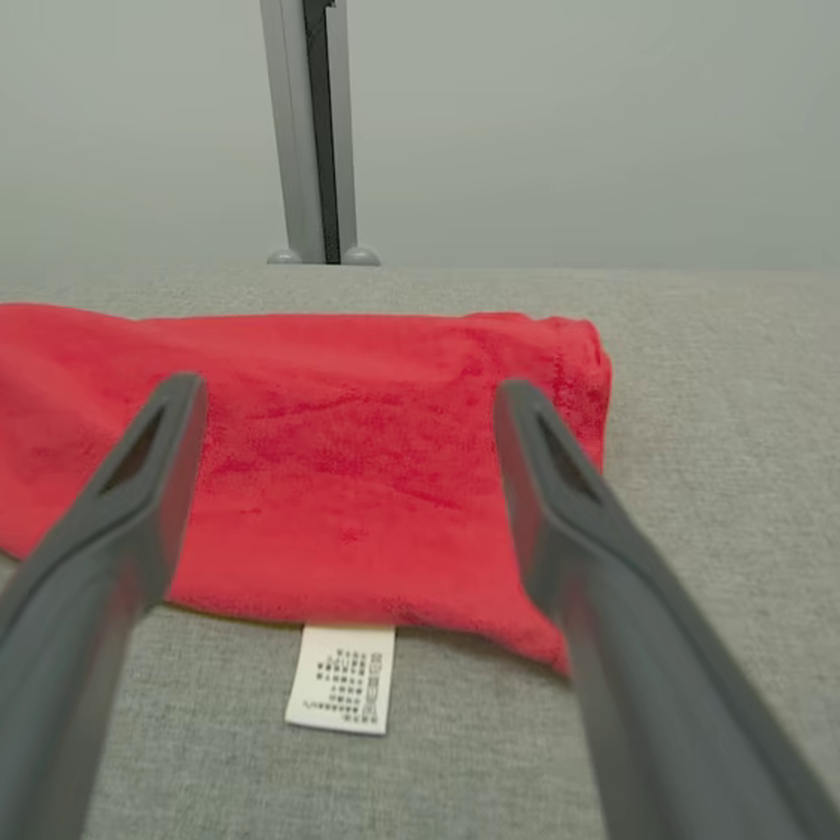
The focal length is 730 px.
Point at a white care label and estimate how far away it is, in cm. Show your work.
Location: (338, 697)
Opposite edges: (334, 728), (346, 628)
Span in pixels = √((346 − 334)² + (728 − 628)²) = 101 px
Actual span ≈ 2.6 cm
Distance from the camera = focal length × actual span / span in pixels = 730 × 2.6 / 101 = 18.8 cm
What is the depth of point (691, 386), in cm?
29.7
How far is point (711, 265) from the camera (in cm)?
69.8
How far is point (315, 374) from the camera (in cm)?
24.7
